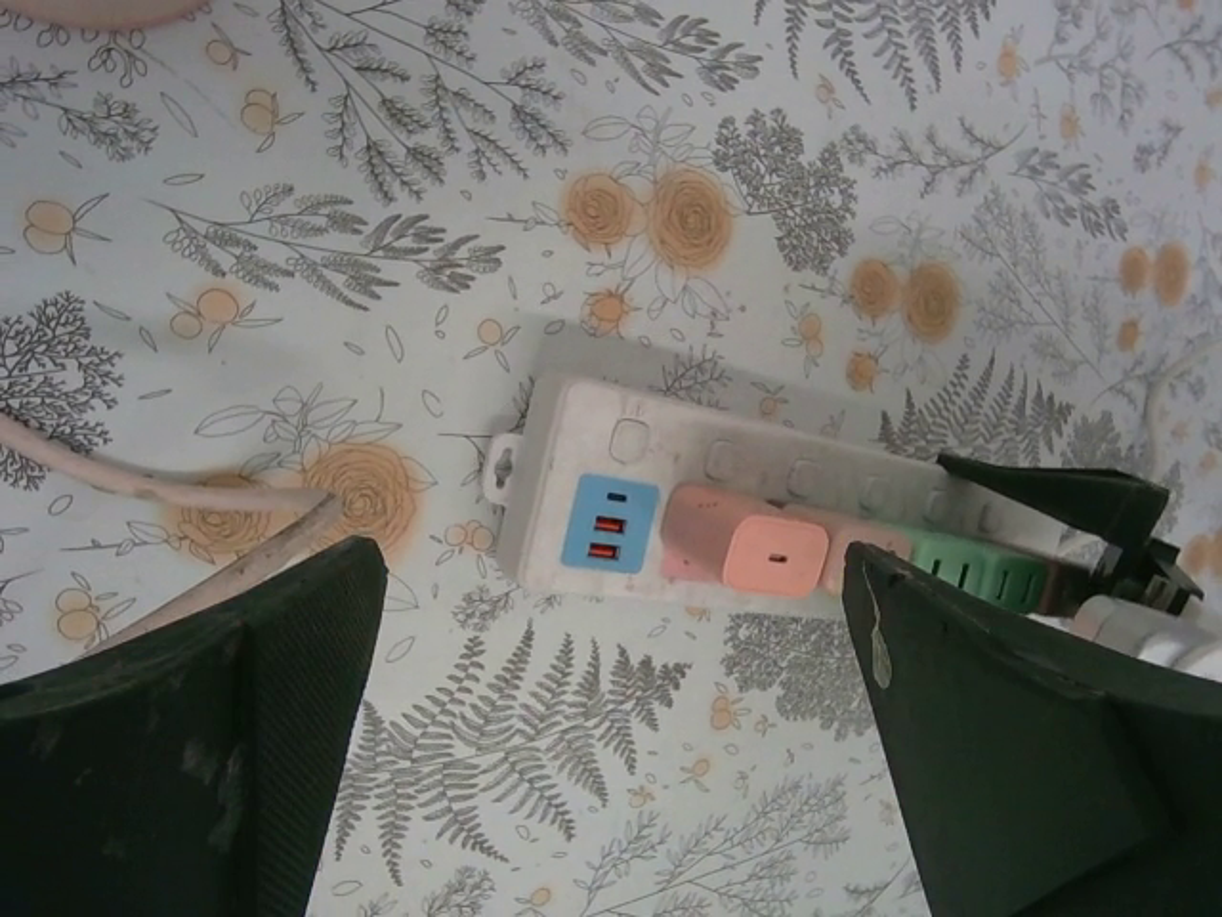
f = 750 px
Query: Give the depth of the pink plug seen at column 722, row 535 relative to the camera. No need to be exact.
Result: 25 cm
Query: Give the true size of the pink plug seen at column 722, row 535 along its longest axis. No need to be exact.
Result: 6 cm
Query: Width of the pink plug seen at column 722, row 535 please. No need to be exact.
Result: 3 cm
Query: depth of the white power strip
No need to be exact.
Result: 26 cm
